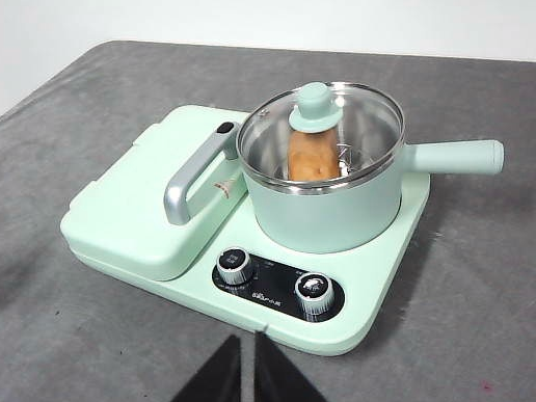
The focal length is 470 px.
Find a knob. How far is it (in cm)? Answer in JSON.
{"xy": [314, 290], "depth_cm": 40.8}
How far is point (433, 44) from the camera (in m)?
0.754
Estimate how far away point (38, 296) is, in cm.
57.8
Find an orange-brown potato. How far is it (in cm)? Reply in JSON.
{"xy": [312, 151], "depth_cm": 43.2}
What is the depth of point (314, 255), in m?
0.458
